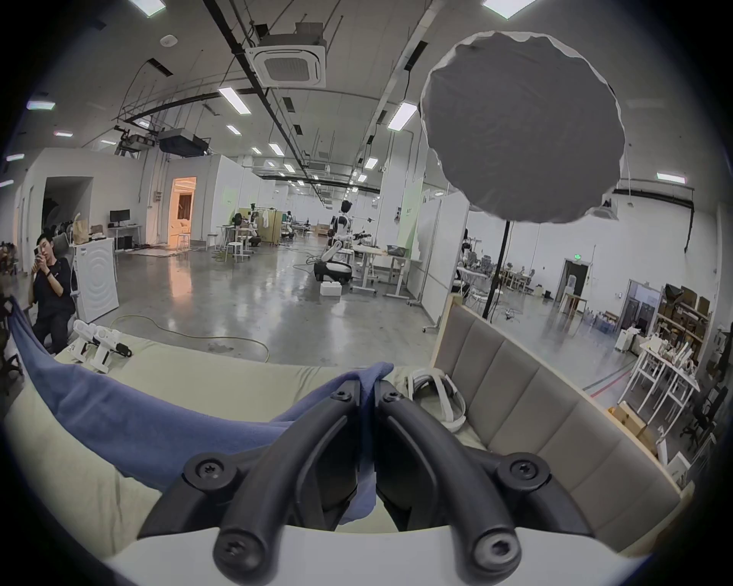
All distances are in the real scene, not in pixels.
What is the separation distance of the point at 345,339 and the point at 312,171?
649.1 cm

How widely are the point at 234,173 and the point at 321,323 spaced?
21.299 ft

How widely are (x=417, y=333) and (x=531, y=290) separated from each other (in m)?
7.90

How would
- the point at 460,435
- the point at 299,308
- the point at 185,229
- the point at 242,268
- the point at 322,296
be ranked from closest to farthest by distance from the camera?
the point at 460,435 → the point at 299,308 → the point at 322,296 → the point at 242,268 → the point at 185,229

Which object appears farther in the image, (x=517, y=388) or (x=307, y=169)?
(x=307, y=169)

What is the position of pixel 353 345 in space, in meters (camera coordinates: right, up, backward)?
(-0.128, -0.496, -2.055)

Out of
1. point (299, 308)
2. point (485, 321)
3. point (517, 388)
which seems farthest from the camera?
point (299, 308)

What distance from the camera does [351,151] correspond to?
6.57 meters

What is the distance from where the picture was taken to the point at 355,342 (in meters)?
2.11

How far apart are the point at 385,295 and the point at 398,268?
1472mm

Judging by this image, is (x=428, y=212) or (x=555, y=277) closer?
(x=428, y=212)

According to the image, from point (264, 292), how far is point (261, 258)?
239.0 centimetres

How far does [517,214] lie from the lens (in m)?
0.76

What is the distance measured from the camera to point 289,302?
2.85 metres

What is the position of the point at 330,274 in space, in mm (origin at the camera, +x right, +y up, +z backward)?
(-639, 338, -3793)

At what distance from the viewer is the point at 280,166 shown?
243.59 inches

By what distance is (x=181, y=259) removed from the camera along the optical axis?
3950mm

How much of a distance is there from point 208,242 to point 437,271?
20.358 ft

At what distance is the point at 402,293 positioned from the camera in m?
3.94

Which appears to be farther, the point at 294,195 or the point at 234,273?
the point at 294,195

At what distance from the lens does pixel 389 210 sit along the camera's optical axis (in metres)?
5.45

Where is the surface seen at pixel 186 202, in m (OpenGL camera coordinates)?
(-5.666, 2.854, -4.876)

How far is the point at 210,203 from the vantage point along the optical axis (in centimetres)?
502.3
